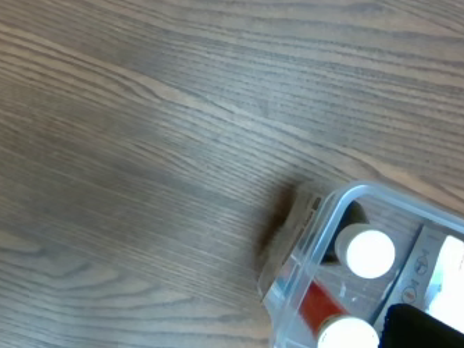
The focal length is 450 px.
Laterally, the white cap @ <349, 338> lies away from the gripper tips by 101 mm right.
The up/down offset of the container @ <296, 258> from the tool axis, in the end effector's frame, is 117 mm down.
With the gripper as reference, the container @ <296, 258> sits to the right.
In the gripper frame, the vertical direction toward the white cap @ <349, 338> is down.
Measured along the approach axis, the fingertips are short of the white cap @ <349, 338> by 106 mm.
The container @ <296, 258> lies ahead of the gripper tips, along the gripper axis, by 169 mm.
